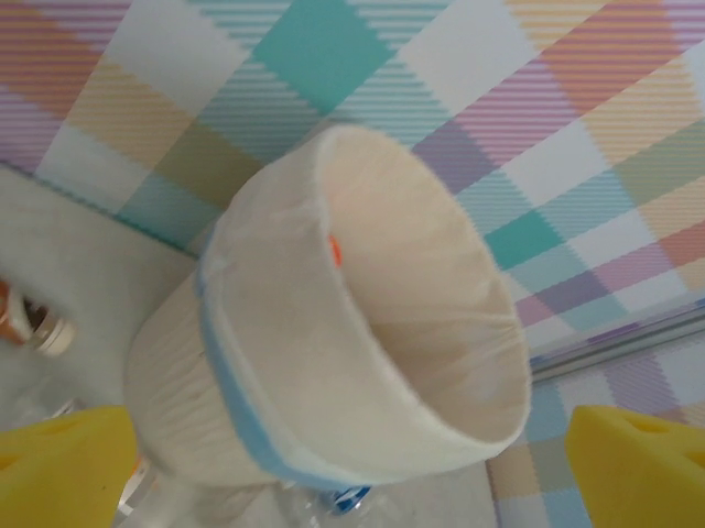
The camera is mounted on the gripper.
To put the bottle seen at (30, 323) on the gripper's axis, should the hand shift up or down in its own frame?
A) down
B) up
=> A) down
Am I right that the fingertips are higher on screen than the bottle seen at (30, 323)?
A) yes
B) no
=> B) no
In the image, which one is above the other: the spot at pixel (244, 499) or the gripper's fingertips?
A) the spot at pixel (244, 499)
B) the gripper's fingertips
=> B) the gripper's fingertips
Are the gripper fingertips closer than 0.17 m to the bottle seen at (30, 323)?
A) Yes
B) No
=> B) No
